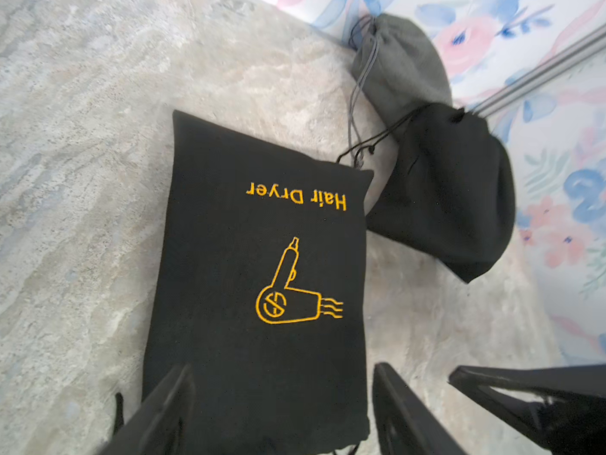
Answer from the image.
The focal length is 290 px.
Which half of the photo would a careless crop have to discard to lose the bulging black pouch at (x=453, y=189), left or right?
right

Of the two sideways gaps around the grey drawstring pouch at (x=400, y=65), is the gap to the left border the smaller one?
no

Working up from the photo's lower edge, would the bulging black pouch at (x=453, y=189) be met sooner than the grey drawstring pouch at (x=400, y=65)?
yes

